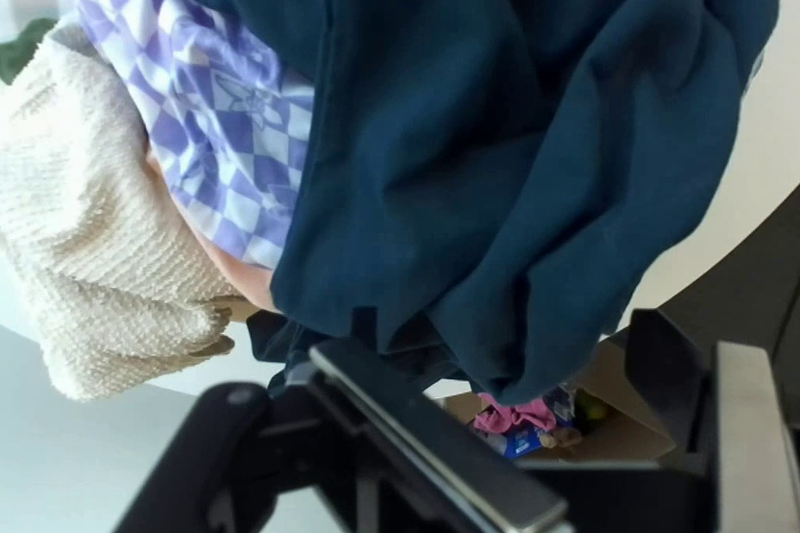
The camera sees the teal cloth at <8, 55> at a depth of 0.280 m.
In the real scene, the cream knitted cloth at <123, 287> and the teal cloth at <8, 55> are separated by 0.128 m, point to point.
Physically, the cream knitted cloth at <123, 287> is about 0.165 m in length.
